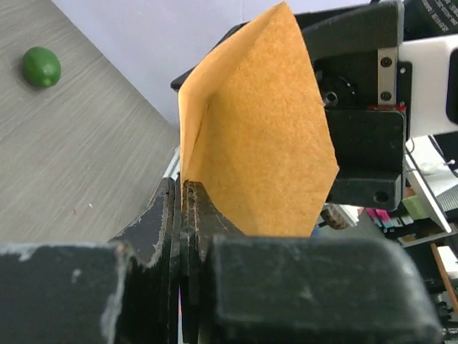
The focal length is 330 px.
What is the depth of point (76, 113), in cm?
67.9
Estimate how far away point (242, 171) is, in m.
0.143
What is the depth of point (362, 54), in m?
0.193
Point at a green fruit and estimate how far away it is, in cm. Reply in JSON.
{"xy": [41, 66], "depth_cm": 60.4}
